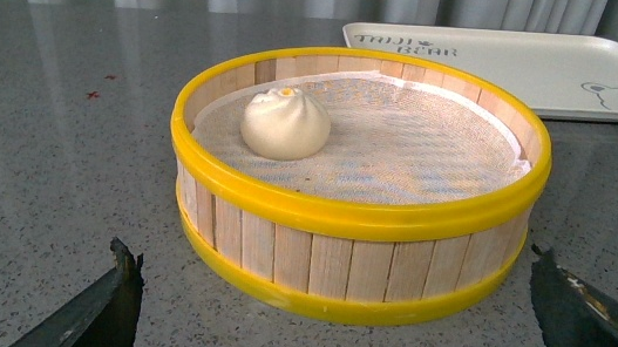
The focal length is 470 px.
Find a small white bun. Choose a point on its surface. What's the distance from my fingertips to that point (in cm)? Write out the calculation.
Where the fingertips would meet: at (331, 276), depth ≈ 10.2 cm
Small white bun: at (285, 122), depth ≈ 28.7 cm
Forward = object depth - fingertip depth = 28.7 - 10.2 = 18.5 cm
Right of the fingertips ≈ -1.2 cm
Down from the fingertips ≈ -5.5 cm
Distance = sqrt(forward^2 + right^2 + down^2) = sqrt(18.5^2 + (-1.2)^2 + (-5.5)^2) = 19.3 cm
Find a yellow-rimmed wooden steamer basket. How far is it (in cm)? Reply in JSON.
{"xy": [361, 230], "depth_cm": 19.3}
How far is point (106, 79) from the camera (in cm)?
47.4
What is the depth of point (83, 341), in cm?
7.5
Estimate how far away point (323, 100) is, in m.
0.374
